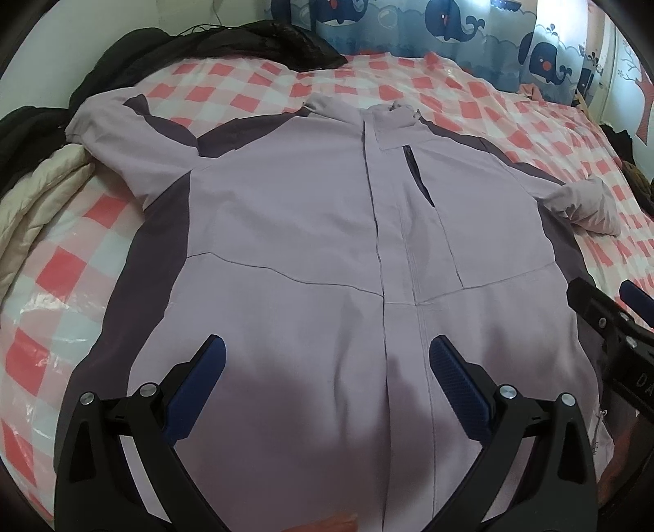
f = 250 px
<question>From this vantage point, how far off is pixel (209, 365)?</question>
<answer>97 millimeters</answer>
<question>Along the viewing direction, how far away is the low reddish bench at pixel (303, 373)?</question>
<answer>no low reddish bench visible</answer>
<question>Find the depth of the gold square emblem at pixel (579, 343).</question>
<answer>not found</answer>
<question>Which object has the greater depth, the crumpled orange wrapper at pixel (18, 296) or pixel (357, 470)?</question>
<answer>no crumpled orange wrapper in this image</answer>
<question>How far is the lilac jacket at pixel (311, 228) from me, looking through this camera?</question>
<answer>227 millimeters</answer>
